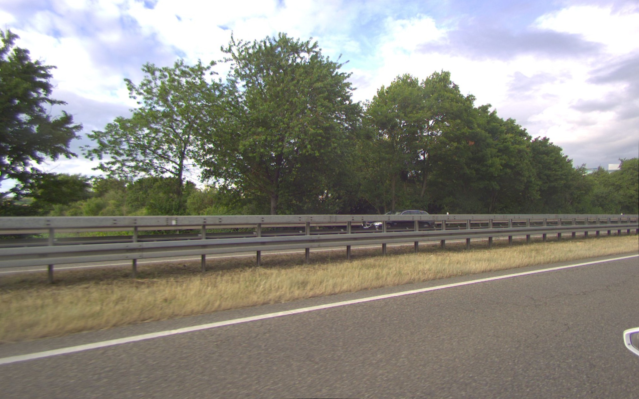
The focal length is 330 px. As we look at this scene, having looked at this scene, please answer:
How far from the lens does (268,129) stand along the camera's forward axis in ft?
59.5

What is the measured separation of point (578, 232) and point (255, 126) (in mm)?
18268

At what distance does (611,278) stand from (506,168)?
2611 cm

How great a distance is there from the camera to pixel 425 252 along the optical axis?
30.9 ft

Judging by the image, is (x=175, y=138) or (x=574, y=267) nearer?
(x=574, y=267)

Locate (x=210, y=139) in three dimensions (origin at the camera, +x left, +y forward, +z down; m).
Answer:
(6.87, 20.17, -3.70)

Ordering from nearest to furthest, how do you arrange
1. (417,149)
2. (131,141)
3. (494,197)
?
(131,141) → (417,149) → (494,197)

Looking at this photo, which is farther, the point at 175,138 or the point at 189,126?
the point at 175,138

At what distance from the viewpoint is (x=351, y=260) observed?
332 inches

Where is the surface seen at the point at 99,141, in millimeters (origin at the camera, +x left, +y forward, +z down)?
(11566, 17041, -3017)

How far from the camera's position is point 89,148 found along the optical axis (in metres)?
16.5

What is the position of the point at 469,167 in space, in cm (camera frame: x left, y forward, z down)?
(-1289, 2864, -290)

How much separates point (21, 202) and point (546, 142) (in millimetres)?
44710

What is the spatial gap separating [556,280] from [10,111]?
69.3ft

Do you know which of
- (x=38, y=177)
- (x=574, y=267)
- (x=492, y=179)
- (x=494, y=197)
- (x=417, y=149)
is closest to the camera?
(x=574, y=267)

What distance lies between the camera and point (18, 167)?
1743 centimetres

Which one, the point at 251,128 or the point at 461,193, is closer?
the point at 251,128

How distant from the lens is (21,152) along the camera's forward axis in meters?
17.0

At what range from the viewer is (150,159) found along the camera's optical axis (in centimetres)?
1703

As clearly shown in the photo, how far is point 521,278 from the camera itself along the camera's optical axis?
6484 millimetres

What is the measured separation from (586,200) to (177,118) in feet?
180

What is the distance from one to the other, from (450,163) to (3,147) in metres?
31.2

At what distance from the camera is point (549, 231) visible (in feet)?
56.0
